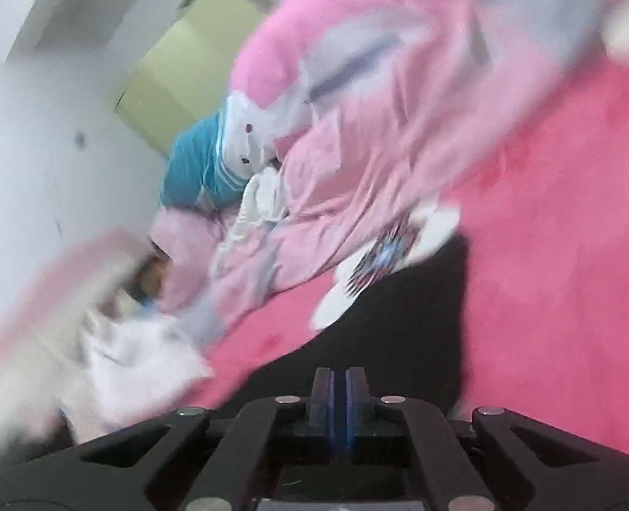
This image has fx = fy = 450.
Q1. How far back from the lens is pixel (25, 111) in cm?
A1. around 198.8 centimetres

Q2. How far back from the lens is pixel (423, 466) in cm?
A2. around 6.7 centimetres

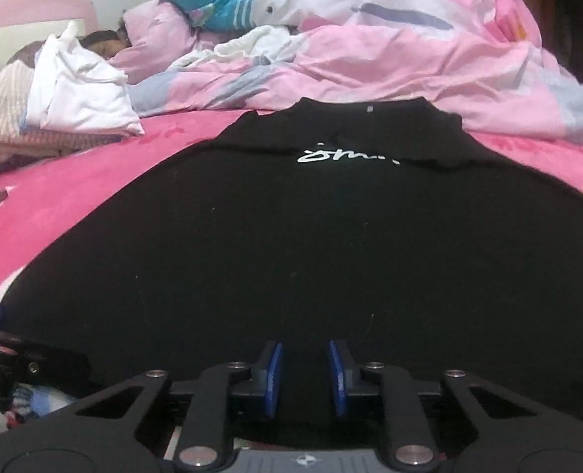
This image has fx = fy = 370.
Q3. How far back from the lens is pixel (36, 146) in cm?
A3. around 53.7 centimetres

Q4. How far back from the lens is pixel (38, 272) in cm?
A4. around 21.9 centimetres

